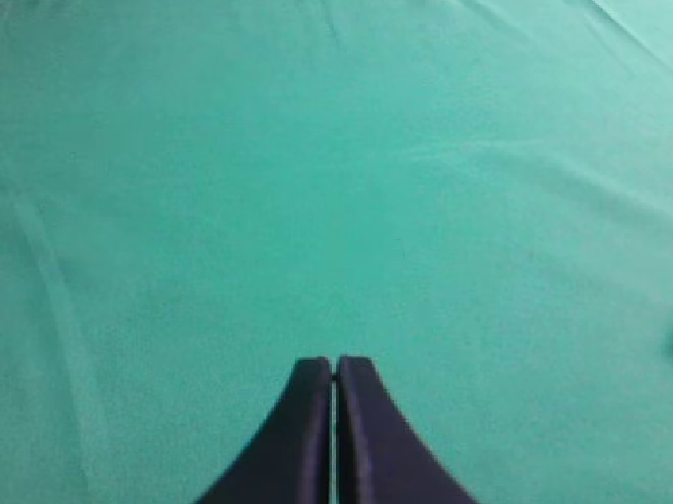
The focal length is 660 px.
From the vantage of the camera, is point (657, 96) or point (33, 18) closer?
point (657, 96)

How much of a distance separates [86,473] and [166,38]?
1.136ft

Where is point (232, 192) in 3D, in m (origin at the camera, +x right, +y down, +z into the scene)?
(-0.058, -0.034, 0.368)

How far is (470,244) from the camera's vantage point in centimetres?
33.4

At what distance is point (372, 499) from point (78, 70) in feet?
1.508

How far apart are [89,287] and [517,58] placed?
12.90 inches

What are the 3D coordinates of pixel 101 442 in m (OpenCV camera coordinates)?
(-0.092, 0.075, 0.262)

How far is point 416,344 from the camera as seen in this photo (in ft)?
0.953

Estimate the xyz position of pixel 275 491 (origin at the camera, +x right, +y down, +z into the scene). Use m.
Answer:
(-0.007, 0.027, 0.076)

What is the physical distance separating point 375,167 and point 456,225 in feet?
0.210

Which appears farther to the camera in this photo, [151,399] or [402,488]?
[151,399]

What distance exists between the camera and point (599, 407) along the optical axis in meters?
0.268

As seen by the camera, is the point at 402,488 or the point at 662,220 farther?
the point at 662,220

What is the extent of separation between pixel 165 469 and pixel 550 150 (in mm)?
274

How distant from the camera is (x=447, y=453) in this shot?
0.833 feet

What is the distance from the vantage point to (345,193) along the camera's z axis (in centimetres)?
36.5

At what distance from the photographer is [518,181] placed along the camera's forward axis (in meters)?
0.370

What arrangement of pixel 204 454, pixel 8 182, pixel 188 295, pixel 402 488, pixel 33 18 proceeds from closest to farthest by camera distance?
1. pixel 402 488
2. pixel 204 454
3. pixel 188 295
4. pixel 8 182
5. pixel 33 18

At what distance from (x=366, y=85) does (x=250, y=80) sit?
80 mm

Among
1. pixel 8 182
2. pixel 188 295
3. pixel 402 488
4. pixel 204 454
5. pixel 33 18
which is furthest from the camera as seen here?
pixel 33 18

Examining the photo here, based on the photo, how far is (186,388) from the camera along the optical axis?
0.910ft

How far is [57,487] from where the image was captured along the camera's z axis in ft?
0.824

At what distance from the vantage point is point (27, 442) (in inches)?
10.38
